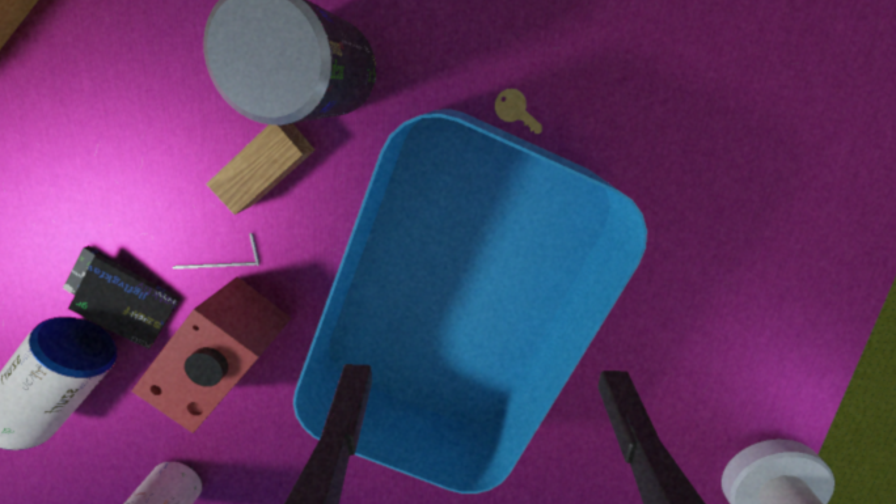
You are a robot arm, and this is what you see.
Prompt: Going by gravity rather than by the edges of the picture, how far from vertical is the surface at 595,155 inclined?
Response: 90 degrees

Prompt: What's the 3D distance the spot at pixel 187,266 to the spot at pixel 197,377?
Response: 0.106 meters

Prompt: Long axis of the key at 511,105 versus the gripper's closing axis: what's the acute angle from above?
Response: 20 degrees

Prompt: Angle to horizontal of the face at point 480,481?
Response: 90 degrees

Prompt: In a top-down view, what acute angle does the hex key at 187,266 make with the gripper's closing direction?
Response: 5 degrees

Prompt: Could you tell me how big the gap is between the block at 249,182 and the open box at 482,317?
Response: 0.060 meters

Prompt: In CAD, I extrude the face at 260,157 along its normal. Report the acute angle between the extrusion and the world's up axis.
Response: 0 degrees

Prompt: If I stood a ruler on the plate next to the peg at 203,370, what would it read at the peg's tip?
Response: 0.010 meters

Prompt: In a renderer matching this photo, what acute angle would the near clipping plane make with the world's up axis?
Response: 72 degrees

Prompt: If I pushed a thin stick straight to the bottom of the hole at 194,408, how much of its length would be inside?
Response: 0.005 meters

